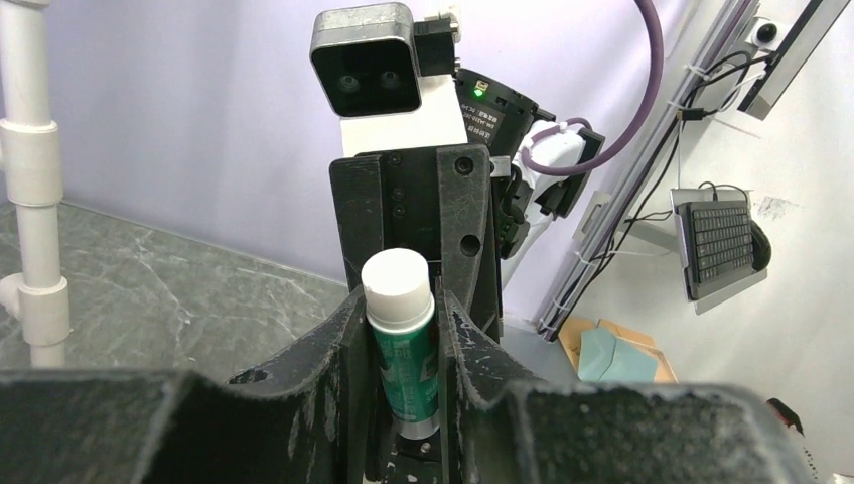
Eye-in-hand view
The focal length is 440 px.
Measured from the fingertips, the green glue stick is thirty-seven millimetres away.
